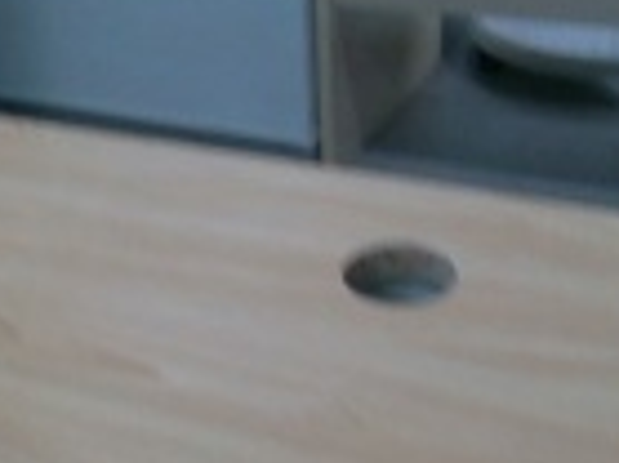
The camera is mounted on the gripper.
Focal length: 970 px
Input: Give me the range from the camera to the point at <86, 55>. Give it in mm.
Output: 1804
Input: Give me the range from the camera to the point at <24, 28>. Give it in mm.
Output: 1823
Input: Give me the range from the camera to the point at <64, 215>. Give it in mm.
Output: 492
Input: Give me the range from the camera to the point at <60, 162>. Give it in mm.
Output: 548
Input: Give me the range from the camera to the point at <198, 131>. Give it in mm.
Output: 1809
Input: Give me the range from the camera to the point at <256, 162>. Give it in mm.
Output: 535
